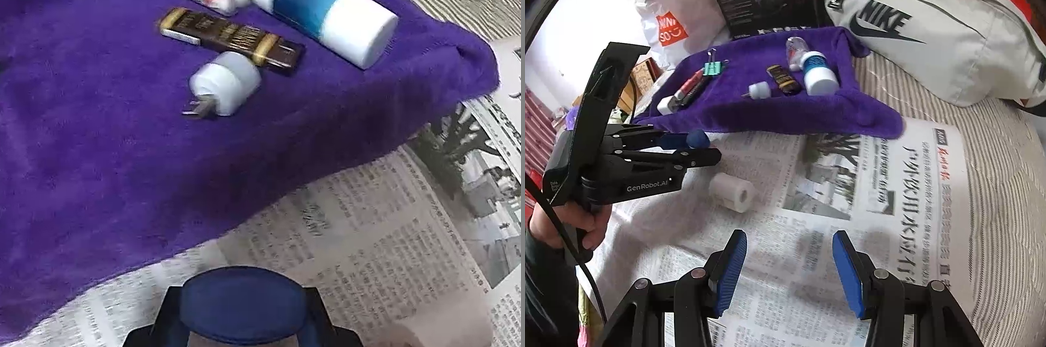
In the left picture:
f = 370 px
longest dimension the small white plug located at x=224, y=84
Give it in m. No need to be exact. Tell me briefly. It measures roughly 0.04 meters.
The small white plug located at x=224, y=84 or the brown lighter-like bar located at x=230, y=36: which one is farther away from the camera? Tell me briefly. The brown lighter-like bar sits farther back.
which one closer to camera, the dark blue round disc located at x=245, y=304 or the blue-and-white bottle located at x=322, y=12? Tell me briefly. It's the dark blue round disc.
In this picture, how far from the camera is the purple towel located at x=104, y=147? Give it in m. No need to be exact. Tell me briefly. The purple towel located at x=104, y=147 sits about 0.16 meters away.
